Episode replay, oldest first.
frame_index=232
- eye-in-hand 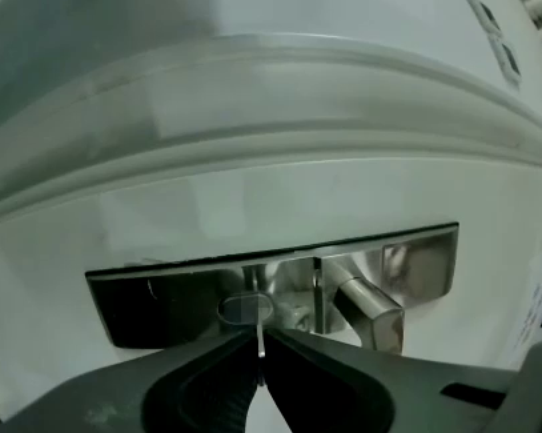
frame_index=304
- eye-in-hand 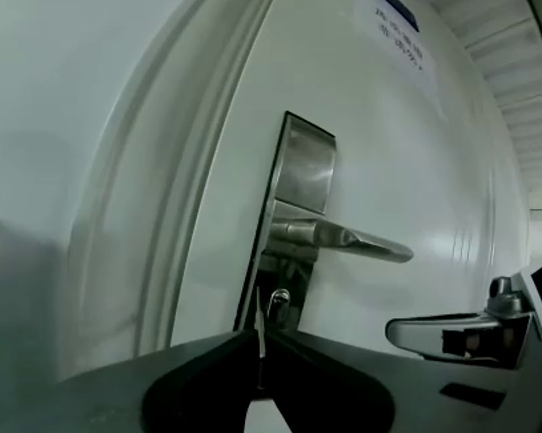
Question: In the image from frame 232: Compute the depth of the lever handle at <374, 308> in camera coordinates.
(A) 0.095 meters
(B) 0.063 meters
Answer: (A) 0.095 meters

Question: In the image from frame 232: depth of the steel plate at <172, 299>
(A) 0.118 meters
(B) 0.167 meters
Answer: (A) 0.118 meters

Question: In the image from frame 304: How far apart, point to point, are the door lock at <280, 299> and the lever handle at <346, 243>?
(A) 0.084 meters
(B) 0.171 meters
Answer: (A) 0.084 meters

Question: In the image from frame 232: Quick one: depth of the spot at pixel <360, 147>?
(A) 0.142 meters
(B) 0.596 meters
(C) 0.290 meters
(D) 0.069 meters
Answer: (A) 0.142 meters

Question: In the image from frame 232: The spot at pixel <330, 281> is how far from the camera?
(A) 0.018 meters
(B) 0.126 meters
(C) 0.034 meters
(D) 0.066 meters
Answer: (B) 0.126 meters

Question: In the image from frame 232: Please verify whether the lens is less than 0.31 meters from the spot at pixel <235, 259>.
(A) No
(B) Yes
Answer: (B) Yes

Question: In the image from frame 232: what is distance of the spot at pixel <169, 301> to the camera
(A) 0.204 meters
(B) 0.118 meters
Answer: (B) 0.118 meters

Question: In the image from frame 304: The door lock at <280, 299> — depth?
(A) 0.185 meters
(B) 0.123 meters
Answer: (A) 0.185 meters

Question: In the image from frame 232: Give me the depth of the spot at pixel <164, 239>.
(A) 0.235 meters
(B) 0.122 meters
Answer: (B) 0.122 meters

